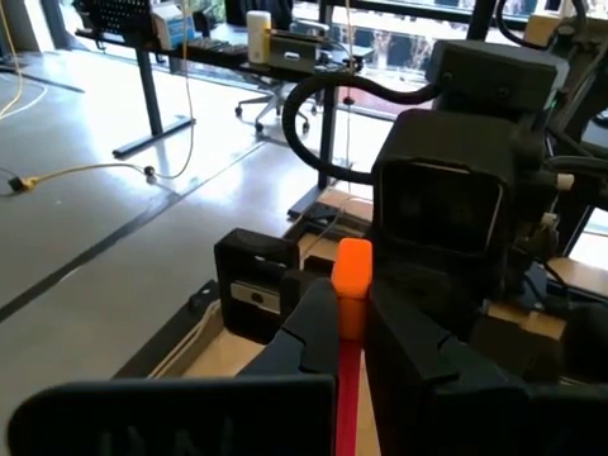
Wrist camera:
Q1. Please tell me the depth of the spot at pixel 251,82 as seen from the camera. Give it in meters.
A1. 3.85

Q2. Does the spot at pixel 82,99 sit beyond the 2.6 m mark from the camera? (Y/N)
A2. Y

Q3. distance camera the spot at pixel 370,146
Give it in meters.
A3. 3.03

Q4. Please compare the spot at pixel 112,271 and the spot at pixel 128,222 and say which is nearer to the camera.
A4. spot at pixel 112,271

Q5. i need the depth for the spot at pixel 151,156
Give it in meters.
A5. 2.90

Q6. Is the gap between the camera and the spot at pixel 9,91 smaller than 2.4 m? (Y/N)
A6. N

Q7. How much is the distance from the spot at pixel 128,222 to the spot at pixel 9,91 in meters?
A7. 2.52

